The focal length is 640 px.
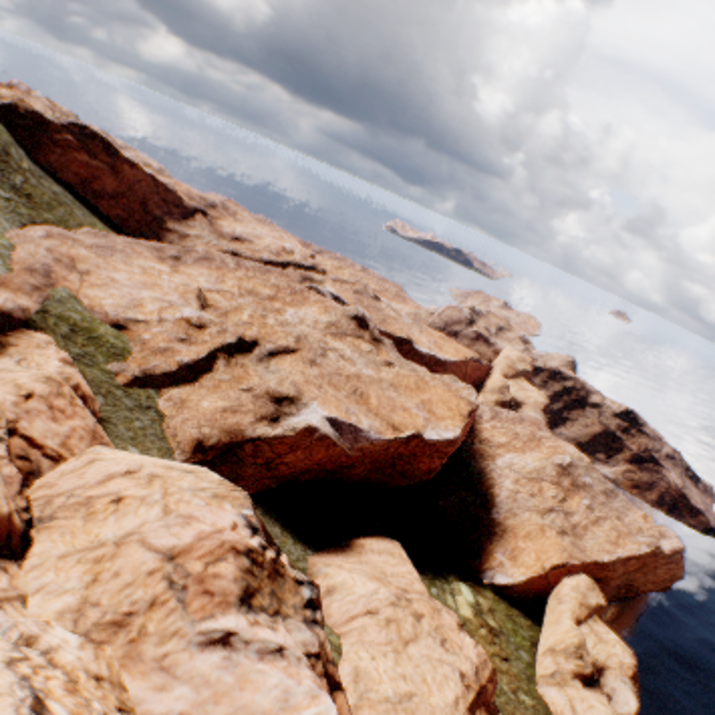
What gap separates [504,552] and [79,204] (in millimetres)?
53641

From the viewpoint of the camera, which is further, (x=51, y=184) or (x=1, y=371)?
(x=51, y=184)

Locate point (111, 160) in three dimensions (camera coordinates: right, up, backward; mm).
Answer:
(-26410, 20509, -74510)

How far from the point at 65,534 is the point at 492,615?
108 ft

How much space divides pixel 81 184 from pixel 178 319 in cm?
3217

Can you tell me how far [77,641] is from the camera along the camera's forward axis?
64.7ft

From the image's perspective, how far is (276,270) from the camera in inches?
2945

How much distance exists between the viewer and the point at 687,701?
158ft

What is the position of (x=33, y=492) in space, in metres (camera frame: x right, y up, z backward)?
(-13.12, -5.62, -25.93)

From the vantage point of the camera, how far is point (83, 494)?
83.8 ft

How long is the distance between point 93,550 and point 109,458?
629 cm

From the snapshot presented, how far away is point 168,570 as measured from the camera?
22.7 meters

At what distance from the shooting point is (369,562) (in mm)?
37760

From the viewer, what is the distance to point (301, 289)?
7396cm

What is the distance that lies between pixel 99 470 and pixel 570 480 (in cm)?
4974

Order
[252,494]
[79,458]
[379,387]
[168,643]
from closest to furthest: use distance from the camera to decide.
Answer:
[168,643] < [79,458] < [252,494] < [379,387]

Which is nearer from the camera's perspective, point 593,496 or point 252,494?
point 252,494

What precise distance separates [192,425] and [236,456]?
325cm

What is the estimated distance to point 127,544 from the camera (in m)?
23.4

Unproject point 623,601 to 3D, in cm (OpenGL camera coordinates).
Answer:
(2588, -2381, -5903)

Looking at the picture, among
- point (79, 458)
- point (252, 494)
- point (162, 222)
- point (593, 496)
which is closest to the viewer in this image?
point (79, 458)

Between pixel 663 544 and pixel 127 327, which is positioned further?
pixel 663 544

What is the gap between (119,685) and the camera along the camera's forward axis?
62.8 feet
